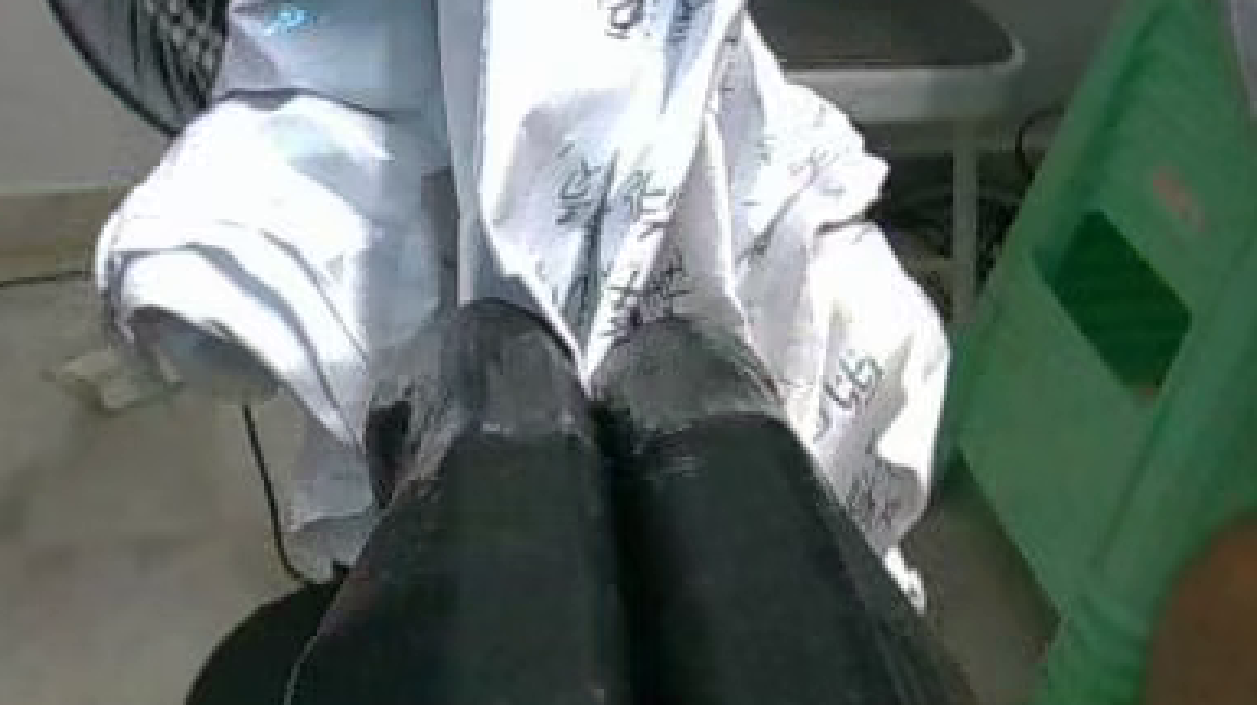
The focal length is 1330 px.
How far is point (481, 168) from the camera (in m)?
0.104
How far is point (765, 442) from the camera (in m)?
0.072
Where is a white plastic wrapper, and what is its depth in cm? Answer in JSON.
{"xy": [497, 79], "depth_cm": 10.6}
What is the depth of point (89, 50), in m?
0.541
